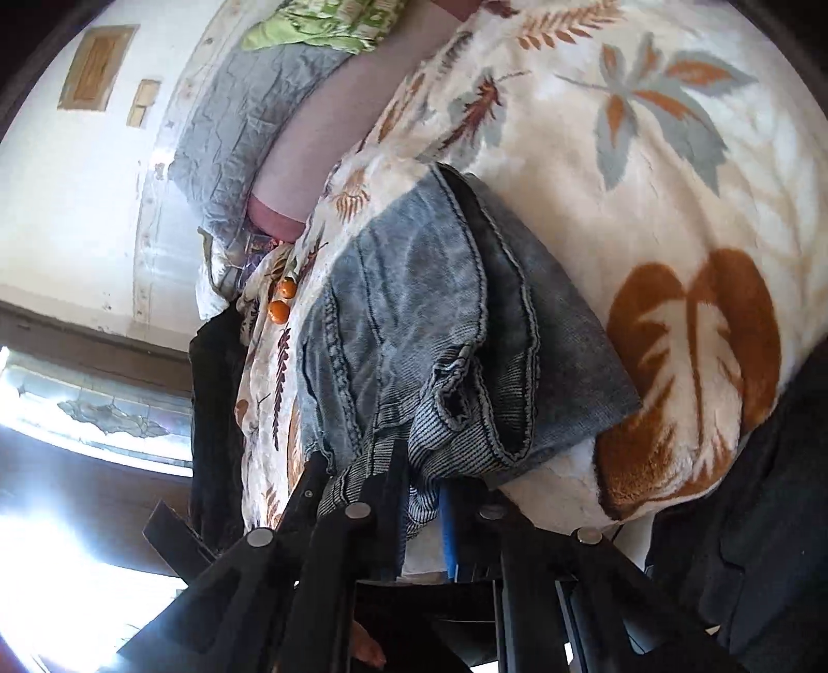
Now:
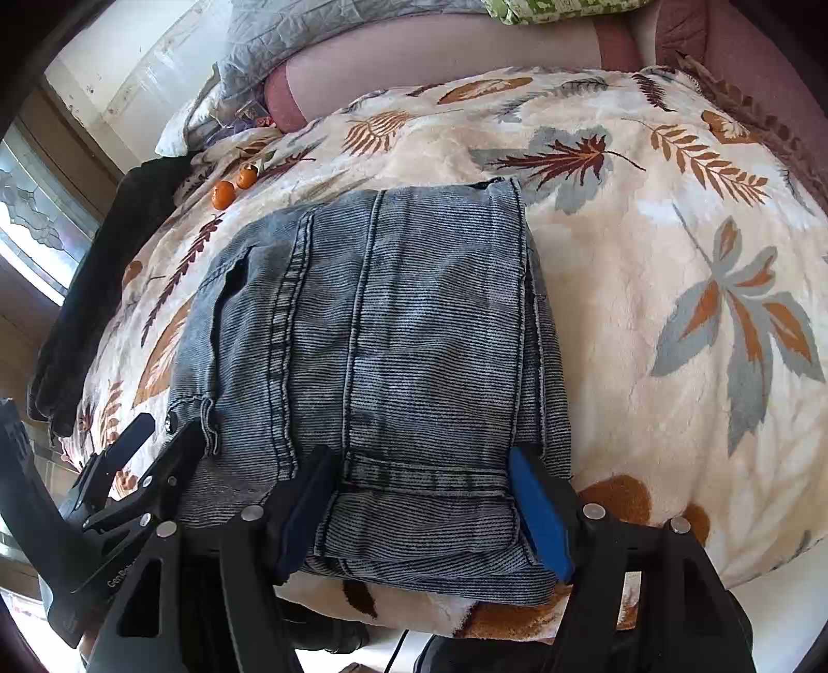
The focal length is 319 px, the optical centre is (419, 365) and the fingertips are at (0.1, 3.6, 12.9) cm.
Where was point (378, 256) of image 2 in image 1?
[369, 273]
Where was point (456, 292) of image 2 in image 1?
[422, 266]
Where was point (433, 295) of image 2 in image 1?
[409, 279]
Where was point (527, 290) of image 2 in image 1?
[474, 230]
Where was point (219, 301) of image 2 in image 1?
[303, 367]
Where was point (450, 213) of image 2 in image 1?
[397, 214]
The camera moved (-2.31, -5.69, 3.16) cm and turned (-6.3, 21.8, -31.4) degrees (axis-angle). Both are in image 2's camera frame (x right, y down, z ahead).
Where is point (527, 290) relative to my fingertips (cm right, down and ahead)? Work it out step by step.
In image 1: (474, 230)
Lens distortion: too large to triangulate
Depth by eye ≈ 11.9 cm
Right of the camera ≈ 4.3 cm
Down from the camera ≈ -3.0 cm
Offset = (right, down, depth) − fingertips = (4.3, -3.0, 11.9) − (0.1, 3.6, 12.9) = (4.2, -6.6, -1.0) cm
If I closed now, would that point be between the fingertips? no
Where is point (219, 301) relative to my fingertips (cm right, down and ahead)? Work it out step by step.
In image 1: (303, 367)
Lens distortion: too large to triangulate
Depth by eye ≈ 15.3 cm
Right of the camera ≈ -11.4 cm
Down from the camera ≈ -3.6 cm
Offset = (right, down, depth) − fingertips = (-11.4, -3.6, 15.3) − (0.1, 3.6, 12.9) = (-11.5, -7.2, 2.4) cm
If I closed now, would that point be between the fingertips? no
